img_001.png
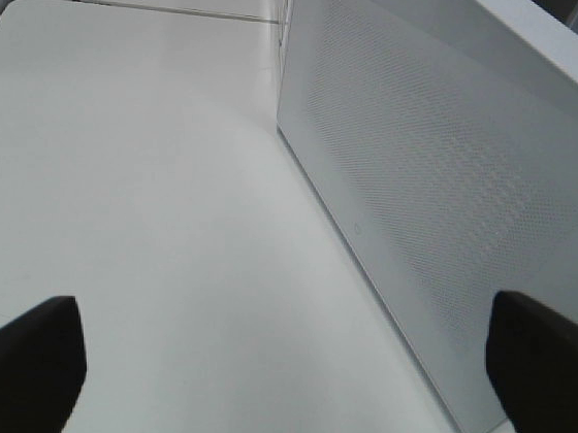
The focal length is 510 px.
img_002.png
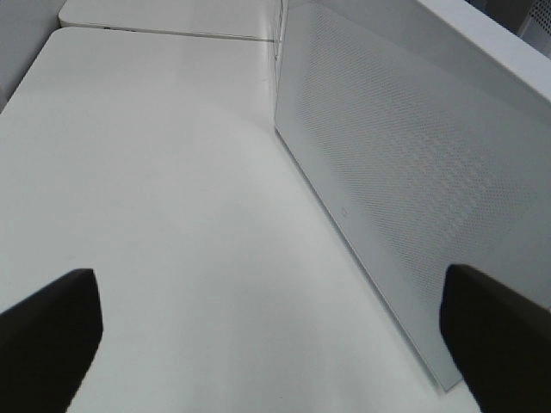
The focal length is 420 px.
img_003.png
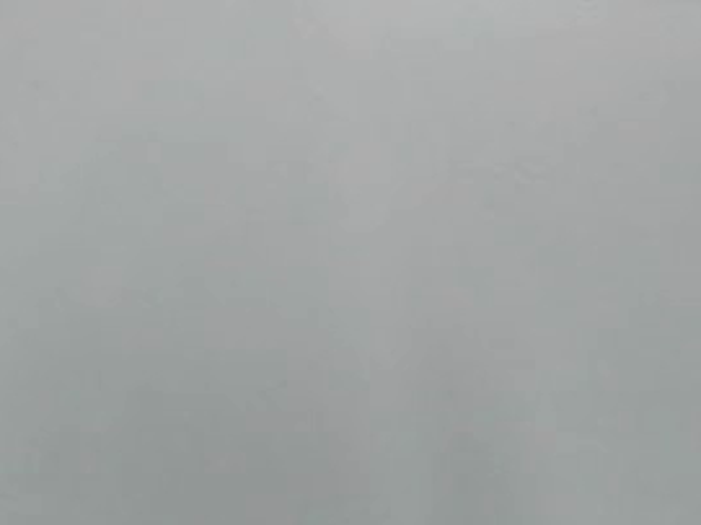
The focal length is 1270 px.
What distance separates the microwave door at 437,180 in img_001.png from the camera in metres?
around 0.319 meters
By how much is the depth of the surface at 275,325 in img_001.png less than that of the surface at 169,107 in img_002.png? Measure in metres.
0.187 meters
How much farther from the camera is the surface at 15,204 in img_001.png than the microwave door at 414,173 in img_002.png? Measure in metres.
0.129 meters
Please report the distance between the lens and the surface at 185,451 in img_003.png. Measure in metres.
around 0.396 meters
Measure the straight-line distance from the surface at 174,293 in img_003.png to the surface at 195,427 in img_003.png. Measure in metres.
around 0.048 meters
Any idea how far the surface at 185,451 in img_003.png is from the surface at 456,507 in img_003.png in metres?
around 0.083 meters
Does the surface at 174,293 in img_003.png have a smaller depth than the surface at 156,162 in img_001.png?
yes
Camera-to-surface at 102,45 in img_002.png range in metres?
around 0.690 meters
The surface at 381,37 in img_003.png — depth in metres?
around 0.500 meters
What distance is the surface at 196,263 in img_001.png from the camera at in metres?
around 0.432 meters
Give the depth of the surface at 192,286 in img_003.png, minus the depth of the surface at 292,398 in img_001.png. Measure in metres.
0.060 meters
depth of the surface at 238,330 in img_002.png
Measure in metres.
around 0.377 meters
